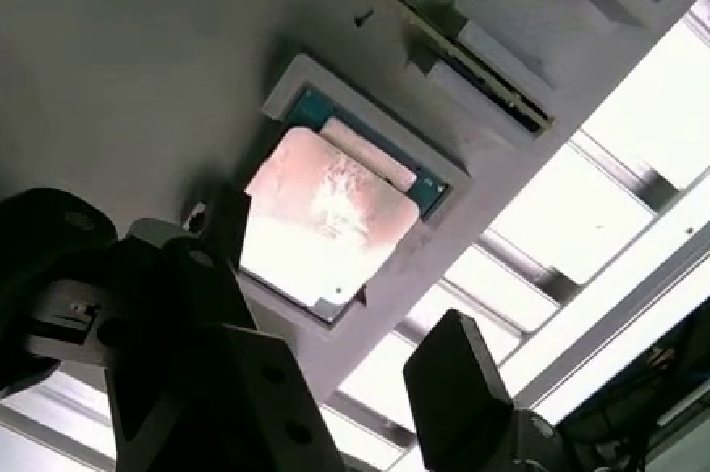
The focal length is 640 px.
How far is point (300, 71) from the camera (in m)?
0.156
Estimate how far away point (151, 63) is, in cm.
16.8
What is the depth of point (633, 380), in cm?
112.2
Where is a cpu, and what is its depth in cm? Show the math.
Pixel: (330, 209)
Opposite edges: (251, 181), (377, 269)
Apparent size = √((377 − 251)² + (269 − 181)²) = 154 px
Physical size ≈ 4.3 cm
Distance from the camera = focal length × physical size ÷ apparent size = 640 × 4.3 ÷ 154 = 17.9 cm
